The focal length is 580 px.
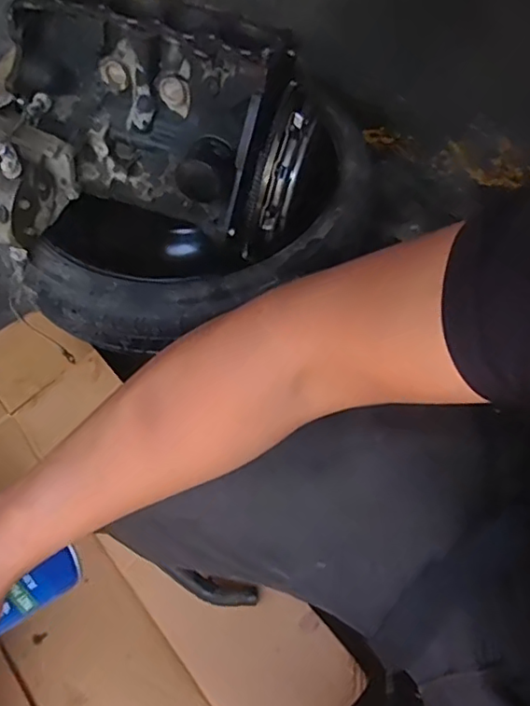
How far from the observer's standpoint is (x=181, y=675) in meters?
0.694

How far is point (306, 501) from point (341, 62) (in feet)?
3.828

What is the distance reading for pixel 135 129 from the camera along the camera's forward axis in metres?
0.862

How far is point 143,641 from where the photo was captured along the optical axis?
716 millimetres

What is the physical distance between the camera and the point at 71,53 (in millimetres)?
812

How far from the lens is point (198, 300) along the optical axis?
82.2 cm

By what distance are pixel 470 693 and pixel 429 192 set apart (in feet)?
2.959

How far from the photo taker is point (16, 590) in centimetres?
42.4

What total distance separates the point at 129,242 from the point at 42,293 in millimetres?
205

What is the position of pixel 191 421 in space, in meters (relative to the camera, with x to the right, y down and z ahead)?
(-0.041, 0.038, 0.322)

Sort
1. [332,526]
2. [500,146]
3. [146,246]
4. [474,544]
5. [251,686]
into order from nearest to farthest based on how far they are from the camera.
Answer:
[474,544] < [332,526] < [251,686] < [146,246] < [500,146]

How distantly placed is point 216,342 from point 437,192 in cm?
93.6

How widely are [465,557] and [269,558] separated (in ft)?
0.499

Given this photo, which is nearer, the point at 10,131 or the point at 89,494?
the point at 89,494

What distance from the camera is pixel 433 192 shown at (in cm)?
111.6

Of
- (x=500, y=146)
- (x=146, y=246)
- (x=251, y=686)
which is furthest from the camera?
(x=500, y=146)

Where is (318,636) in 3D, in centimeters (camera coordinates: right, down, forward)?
(6.2, 32.9, 67.6)

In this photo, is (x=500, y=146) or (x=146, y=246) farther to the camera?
(x=500, y=146)

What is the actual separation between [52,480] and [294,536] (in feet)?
0.676

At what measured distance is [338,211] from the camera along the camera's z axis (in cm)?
91.3

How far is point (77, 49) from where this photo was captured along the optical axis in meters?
0.808

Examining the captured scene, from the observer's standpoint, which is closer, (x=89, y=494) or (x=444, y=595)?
(x=89, y=494)

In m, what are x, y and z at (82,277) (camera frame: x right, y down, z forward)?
(-0.266, -0.110, 0.843)
